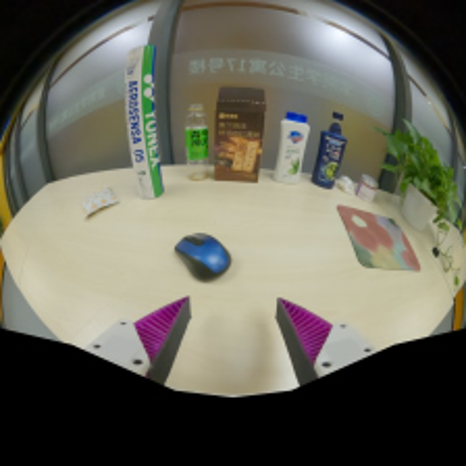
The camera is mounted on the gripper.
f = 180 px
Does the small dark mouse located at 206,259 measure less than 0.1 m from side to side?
Yes
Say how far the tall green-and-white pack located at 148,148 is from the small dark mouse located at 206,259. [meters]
That's roughly 0.273 m.
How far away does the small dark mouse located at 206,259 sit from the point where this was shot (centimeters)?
It's roughly 23.8 cm from the lens.
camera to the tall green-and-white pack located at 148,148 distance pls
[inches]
12.9 in or so.
